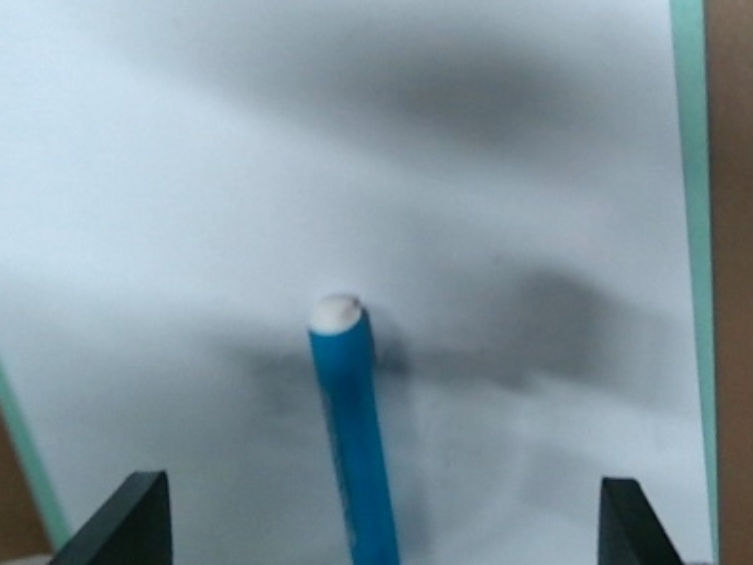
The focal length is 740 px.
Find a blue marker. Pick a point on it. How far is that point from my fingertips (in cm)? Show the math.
Where the fingertips would meet: pixel (391, 495), depth ≈ 16.4 cm
Blue marker: pixel (341, 333), depth ≈ 20.3 cm
Ahead = object depth − fingertip depth = 20.3 − 16.4 = 3.9 cm
Right of the fingertips ≈ -1.6 cm
Down from the fingertips ≈ -3.1 cm
Straight-line distance = √(ahead² + right² + down²) = √(3.9² + (-1.6)² + (-3.1)²) = 5.2 cm
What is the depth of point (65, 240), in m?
0.21
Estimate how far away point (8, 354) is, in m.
0.23
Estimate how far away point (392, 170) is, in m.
0.20
